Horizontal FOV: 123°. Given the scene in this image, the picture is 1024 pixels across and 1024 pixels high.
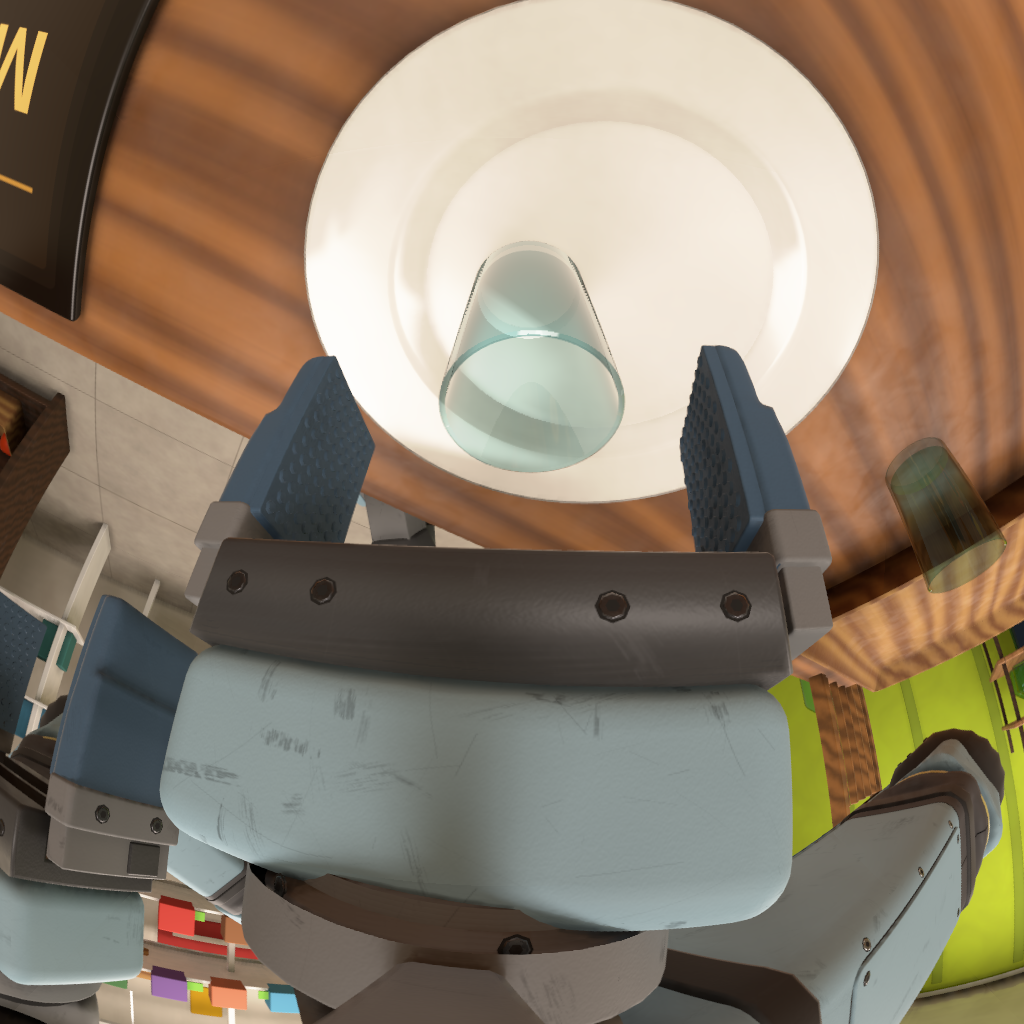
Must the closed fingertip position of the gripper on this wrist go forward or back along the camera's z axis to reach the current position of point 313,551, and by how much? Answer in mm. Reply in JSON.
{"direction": "back", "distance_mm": 54}

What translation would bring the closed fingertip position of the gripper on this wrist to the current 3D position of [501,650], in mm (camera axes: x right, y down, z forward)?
(-3, 50, -66)

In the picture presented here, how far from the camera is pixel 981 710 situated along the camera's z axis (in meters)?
1.918

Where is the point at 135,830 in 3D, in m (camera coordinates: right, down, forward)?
(-0.095, 0.080, 0.074)

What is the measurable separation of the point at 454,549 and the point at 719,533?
56 millimetres

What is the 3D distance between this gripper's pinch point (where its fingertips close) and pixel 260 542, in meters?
0.078

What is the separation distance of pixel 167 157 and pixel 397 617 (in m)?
0.242

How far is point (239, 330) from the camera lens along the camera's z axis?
222 millimetres

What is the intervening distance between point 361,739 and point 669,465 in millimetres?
263

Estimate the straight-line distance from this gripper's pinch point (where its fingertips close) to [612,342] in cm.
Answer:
12.4

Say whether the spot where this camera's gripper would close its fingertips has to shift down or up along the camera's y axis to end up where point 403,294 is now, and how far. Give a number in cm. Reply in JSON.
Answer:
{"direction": "up", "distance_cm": 6.9}

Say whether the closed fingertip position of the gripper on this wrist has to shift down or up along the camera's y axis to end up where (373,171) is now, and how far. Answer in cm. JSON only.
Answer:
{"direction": "up", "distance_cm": 10.2}

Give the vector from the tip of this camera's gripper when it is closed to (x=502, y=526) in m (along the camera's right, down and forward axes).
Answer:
(-0.009, 0.043, 0.237)

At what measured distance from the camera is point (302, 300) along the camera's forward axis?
21.1cm

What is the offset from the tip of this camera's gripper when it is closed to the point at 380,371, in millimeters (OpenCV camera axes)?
(-69, -40, 103)

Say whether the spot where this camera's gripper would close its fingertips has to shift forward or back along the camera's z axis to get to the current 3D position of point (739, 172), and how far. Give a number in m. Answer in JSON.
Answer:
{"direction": "forward", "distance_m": 0.021}

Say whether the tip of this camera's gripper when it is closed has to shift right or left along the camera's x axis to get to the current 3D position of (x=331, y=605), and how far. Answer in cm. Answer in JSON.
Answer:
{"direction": "left", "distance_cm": 2.8}

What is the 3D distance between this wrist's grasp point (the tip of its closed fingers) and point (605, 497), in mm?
190

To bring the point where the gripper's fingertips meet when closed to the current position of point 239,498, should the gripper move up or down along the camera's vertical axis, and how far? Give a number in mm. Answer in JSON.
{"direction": "down", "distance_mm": 29}

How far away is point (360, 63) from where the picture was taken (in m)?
0.121
